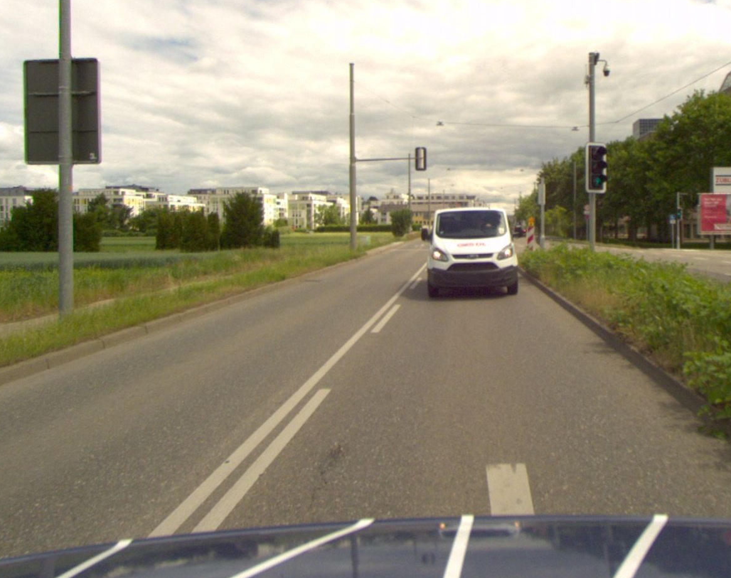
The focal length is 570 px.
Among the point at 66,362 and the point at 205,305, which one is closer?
the point at 66,362

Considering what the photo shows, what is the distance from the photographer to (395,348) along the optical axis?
8.03m

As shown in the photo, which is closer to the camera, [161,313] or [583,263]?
[161,313]

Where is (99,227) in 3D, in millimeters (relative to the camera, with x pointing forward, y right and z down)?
(50460, -20714, -5195)

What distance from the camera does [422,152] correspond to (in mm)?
32442

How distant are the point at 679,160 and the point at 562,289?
4365 centimetres

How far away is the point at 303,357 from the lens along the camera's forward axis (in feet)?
25.8

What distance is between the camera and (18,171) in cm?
967

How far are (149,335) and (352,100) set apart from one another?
84.2ft

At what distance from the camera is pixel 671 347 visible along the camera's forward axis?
5518 millimetres

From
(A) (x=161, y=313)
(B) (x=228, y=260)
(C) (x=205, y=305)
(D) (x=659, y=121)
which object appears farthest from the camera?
(D) (x=659, y=121)

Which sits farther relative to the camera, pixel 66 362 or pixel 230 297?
pixel 230 297

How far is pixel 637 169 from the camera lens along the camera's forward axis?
5272 cm

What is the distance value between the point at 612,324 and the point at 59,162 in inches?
323

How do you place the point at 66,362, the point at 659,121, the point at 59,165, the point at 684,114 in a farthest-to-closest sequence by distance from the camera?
1. the point at 659,121
2. the point at 684,114
3. the point at 59,165
4. the point at 66,362

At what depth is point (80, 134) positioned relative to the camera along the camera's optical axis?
9.38m

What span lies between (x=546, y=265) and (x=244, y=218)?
3529cm

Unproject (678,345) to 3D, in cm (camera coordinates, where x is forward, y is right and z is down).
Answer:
(543, 320, 60)

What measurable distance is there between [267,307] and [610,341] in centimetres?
764

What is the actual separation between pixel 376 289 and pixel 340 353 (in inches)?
293

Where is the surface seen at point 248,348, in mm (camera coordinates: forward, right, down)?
(8555, -1543, 803)

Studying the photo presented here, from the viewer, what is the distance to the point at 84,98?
30.6 ft

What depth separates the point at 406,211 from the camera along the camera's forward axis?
64.0 meters
